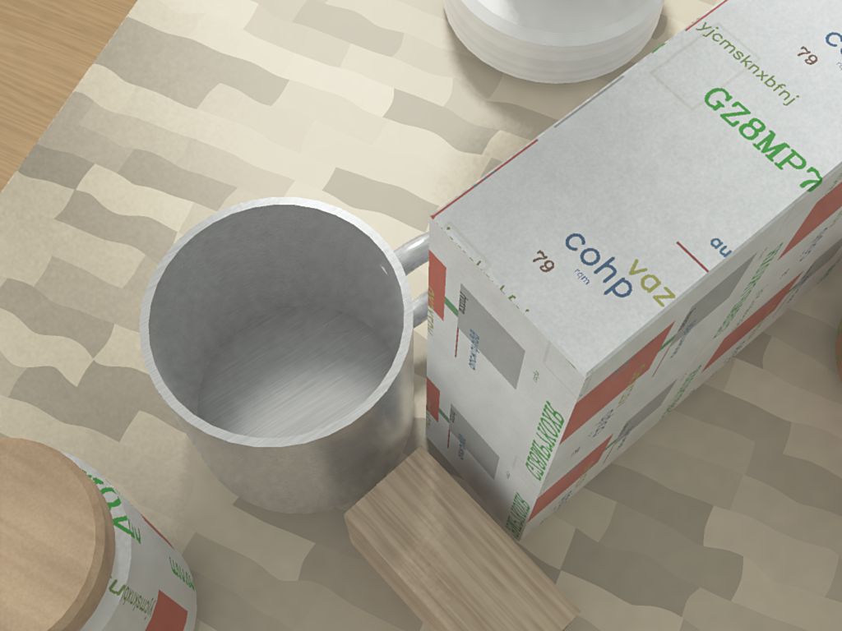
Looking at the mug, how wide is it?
The mug: about 92 mm.
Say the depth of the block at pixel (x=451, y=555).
Depth: 366 mm.
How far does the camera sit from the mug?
Its depth is about 442 mm.
